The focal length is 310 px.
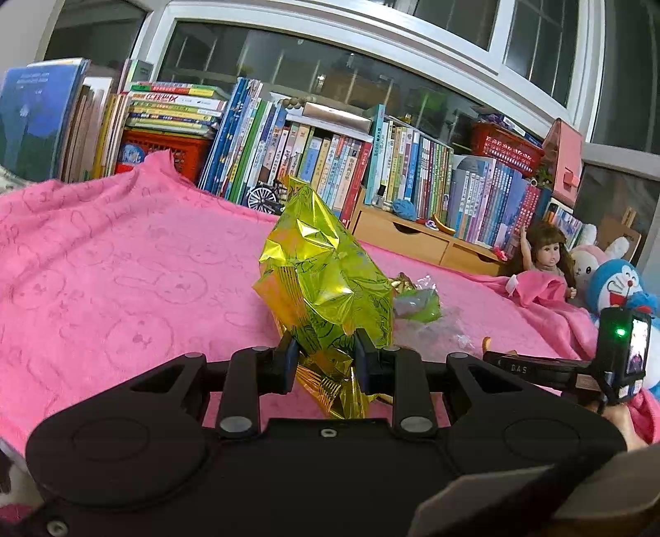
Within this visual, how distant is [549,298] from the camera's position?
0.58m

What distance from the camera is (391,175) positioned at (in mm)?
724

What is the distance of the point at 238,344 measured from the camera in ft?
0.88

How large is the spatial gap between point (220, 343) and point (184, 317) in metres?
0.05

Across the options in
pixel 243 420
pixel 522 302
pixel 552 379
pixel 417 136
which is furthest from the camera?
pixel 417 136

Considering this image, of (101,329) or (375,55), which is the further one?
(375,55)

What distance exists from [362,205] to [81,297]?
1.941ft

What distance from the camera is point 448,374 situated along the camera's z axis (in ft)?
0.28

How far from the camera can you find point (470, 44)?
26.15 inches

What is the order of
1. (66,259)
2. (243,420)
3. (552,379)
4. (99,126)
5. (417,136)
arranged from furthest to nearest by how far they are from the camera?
(417,136) → (99,126) → (66,259) → (552,379) → (243,420)

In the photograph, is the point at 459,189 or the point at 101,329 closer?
the point at 101,329

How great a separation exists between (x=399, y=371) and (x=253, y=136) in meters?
0.66

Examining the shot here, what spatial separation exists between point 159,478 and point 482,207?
2.685ft

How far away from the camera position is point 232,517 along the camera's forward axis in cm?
3.4

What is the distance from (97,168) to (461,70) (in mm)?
991

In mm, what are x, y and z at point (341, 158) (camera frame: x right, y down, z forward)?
(32, -236, 683)

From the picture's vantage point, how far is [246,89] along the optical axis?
0.58m

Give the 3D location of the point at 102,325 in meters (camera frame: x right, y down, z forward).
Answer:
(-0.200, 0.057, 0.216)

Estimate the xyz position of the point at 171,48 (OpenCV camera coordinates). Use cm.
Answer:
(-50.5, -68.6, 72.6)

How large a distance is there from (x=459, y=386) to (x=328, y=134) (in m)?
0.68

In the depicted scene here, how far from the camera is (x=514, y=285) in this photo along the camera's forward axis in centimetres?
63.0

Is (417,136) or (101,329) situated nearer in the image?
(101,329)

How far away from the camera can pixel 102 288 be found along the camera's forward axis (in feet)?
0.84
